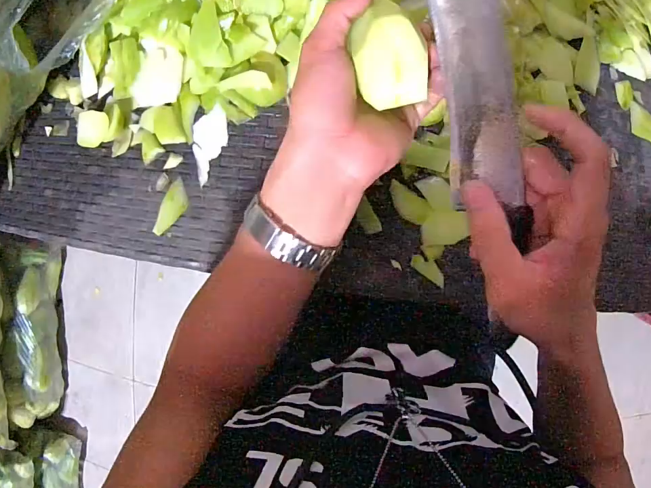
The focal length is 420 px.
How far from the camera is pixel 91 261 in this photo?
3.653 feet

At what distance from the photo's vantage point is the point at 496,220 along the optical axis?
0.22 metres

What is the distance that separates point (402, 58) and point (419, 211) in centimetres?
14.6

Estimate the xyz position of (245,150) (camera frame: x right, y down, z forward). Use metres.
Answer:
(-0.073, -0.084, 0.369)

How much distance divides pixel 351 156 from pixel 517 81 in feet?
0.65

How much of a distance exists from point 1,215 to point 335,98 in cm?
41.7

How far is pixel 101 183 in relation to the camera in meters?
0.38

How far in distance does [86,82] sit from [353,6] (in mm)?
294

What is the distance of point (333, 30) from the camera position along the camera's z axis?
243 millimetres

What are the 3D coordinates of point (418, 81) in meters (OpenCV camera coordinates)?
(0.059, -0.100, 0.243)

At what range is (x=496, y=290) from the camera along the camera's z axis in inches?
8.66

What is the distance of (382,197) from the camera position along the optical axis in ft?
1.17

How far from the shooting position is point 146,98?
36.1cm

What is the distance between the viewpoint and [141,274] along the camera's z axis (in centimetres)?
112.9

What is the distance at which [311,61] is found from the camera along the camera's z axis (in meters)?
0.24

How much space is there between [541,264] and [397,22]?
168 millimetres

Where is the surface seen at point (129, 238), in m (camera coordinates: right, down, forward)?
(-0.190, -0.003, 0.378)

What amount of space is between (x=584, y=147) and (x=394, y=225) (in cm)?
19.7
